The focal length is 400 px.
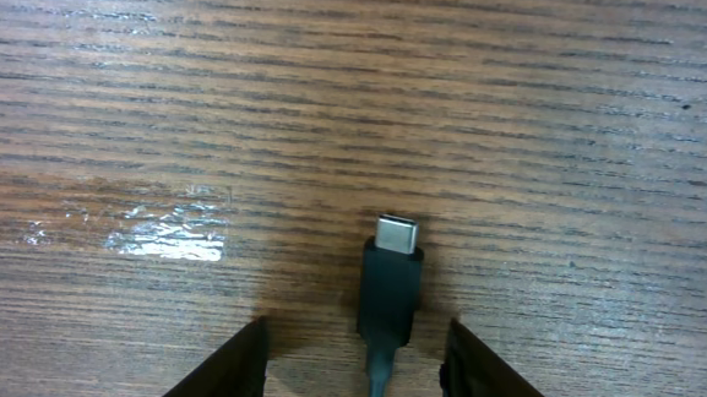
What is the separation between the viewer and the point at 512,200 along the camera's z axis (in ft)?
0.268

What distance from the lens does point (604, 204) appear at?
0.268ft

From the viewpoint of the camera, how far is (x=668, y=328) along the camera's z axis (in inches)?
3.74

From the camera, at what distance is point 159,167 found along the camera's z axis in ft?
0.261

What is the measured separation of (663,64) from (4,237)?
0.450 ft

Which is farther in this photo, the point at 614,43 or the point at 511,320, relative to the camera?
the point at 511,320

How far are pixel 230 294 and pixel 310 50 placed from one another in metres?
0.057

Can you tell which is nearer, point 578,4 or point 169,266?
point 578,4

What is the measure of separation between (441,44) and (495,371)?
2.27 inches

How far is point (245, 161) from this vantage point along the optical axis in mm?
79

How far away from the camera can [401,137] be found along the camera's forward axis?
0.251ft

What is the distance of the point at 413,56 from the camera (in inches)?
2.78

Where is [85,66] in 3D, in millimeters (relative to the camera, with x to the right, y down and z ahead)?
(-49, -24, 72)

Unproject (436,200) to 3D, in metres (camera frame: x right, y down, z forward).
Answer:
(0.017, 0.000, 0.082)

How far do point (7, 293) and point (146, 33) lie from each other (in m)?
0.071

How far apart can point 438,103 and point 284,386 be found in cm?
8.0

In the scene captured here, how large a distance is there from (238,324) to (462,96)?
0.236 feet

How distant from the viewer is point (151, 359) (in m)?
0.100

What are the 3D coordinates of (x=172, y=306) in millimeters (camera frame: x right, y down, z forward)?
(-43, 25, 94)

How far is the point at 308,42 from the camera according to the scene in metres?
0.070

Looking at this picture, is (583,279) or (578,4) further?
(583,279)
